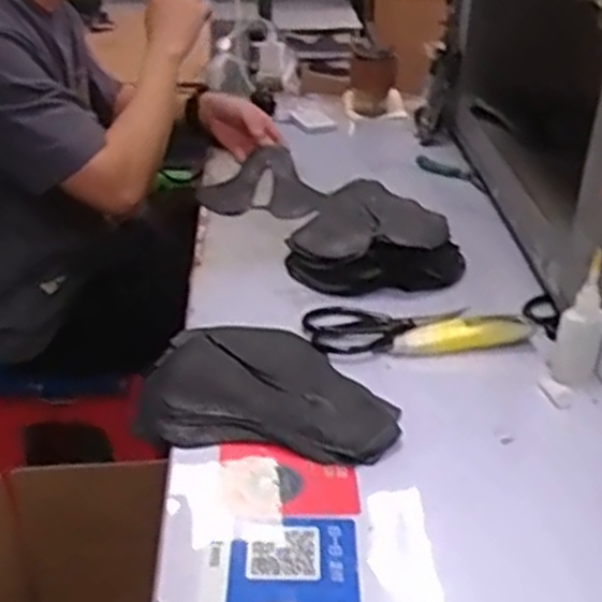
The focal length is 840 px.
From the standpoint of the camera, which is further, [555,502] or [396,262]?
[396,262]

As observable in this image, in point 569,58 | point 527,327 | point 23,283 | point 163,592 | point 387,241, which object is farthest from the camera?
point 23,283

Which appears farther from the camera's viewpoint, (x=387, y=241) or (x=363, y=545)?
(x=387, y=241)

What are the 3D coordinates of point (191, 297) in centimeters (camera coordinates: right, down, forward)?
(-12.8, -0.2, 99.1)

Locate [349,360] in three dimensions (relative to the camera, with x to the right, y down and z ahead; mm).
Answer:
(51, 63, 870)

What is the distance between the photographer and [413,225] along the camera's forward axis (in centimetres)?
103.6

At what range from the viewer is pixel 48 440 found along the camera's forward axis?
1.73m

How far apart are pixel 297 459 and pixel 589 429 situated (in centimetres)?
27.8

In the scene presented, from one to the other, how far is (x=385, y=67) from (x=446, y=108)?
0.730ft

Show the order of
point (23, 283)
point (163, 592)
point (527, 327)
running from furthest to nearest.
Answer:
1. point (23, 283)
2. point (527, 327)
3. point (163, 592)

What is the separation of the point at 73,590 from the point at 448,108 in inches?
38.58

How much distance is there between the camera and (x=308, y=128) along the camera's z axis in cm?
153.7

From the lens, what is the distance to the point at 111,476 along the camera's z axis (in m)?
1.17

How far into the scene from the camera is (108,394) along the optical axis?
142.1 cm

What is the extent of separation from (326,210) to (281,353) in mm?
352

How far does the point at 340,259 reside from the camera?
99.4cm

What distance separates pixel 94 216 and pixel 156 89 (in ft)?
0.69

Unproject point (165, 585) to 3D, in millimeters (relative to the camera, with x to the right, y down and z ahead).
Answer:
(-100, 210, 602)

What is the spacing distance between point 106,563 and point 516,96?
91.8cm

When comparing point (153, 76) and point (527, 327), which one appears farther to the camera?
point (153, 76)

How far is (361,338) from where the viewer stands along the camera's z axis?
899 millimetres

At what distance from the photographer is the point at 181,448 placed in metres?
0.74

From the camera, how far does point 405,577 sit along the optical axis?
2.006ft
